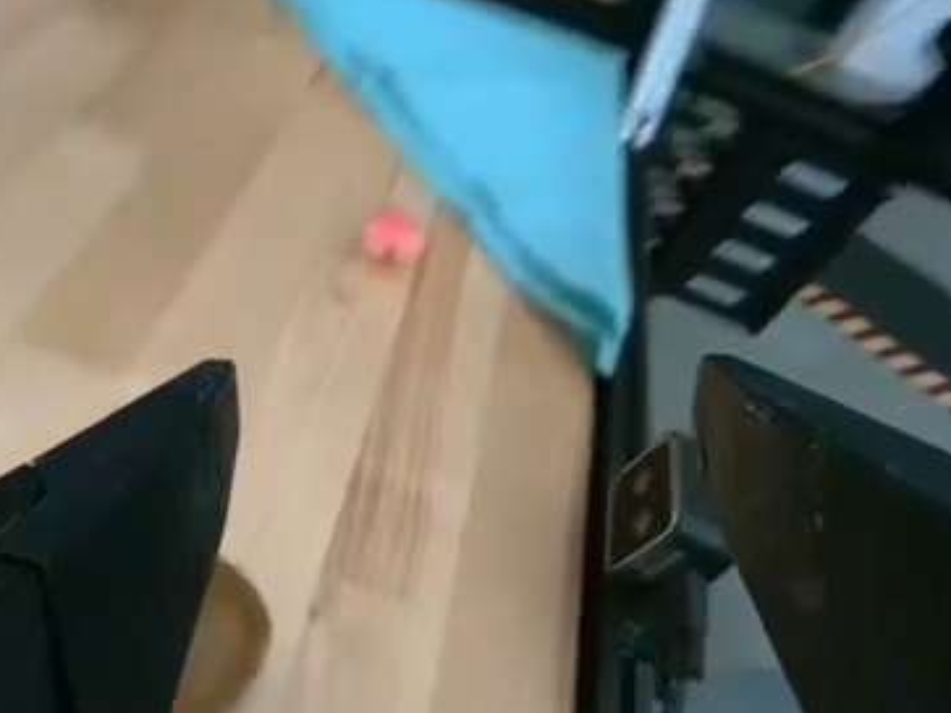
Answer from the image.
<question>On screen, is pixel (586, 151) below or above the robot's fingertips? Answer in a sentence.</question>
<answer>Pixel (586, 151) appears above the robot's fingertips in the picture.</answer>
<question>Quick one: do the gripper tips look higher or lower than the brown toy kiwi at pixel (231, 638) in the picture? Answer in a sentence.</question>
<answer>The gripper tips are higher in the picture.</answer>
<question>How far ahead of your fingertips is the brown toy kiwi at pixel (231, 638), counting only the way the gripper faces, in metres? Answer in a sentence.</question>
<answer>The fingertips would draw even with the brown toy kiwi at pixel (231, 638) after a forward move of 0.093 m.</answer>
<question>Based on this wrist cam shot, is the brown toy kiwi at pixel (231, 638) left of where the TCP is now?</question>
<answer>Yes</answer>
